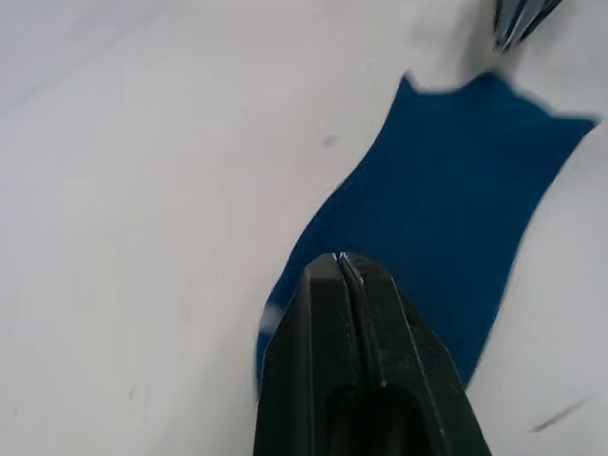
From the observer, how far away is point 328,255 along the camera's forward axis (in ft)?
0.32

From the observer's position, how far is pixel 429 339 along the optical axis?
0.215 feet

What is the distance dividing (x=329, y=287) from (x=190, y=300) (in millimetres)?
92

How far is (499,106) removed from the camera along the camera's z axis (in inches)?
7.18

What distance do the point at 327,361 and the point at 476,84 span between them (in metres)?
0.19

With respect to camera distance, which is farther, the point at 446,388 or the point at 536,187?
the point at 536,187

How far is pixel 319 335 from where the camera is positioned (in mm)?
61

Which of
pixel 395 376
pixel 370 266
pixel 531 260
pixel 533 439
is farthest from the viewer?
pixel 531 260

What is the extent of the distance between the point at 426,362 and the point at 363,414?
0.01 m

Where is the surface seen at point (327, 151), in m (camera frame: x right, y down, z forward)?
(0.011, -0.037, 0.188)

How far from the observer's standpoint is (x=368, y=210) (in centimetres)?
14.4

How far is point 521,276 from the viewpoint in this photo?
13.3 centimetres

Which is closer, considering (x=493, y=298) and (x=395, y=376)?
(x=395, y=376)

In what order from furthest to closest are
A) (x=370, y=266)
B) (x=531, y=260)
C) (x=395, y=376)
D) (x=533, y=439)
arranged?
(x=531, y=260) > (x=533, y=439) > (x=370, y=266) > (x=395, y=376)

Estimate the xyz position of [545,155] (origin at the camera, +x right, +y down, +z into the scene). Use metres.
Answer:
(0.100, -0.030, 0.159)

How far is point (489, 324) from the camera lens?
0.12 metres

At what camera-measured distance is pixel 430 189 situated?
148mm

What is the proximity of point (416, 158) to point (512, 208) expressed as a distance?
4.2cm

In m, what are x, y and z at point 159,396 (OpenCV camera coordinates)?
(-0.048, 0.056, 0.127)

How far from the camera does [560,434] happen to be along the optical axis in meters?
0.11

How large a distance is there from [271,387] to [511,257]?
0.11 metres
